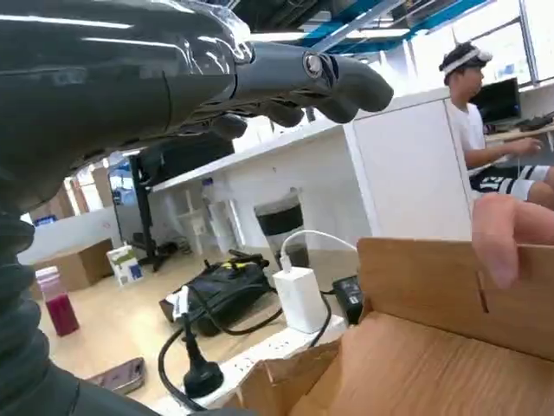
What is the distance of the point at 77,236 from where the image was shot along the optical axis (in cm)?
149.0

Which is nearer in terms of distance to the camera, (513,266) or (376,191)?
(513,266)

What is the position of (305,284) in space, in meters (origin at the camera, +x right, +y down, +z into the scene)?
(0.029, 0.079, 0.379)

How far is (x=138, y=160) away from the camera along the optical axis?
1121mm

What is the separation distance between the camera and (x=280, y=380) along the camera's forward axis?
244 millimetres

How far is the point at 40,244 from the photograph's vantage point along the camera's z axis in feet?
4.688

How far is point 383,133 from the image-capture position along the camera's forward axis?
41.5cm

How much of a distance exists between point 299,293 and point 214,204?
0.757m

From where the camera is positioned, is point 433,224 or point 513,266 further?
point 433,224

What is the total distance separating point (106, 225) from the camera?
1.545 metres

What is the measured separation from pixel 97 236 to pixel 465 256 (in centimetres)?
156.6

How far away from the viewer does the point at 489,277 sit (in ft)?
0.610

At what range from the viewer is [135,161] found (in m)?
1.121

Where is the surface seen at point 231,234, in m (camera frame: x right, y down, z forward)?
(-0.135, 0.079, 1.119)

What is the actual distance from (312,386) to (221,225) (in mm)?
881

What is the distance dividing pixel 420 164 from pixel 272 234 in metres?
0.310

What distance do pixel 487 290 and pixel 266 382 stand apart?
14.6cm

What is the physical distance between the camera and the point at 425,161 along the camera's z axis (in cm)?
45.1

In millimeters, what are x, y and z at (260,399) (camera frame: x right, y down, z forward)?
(-10, 122, 236)

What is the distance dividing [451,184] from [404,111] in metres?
0.120
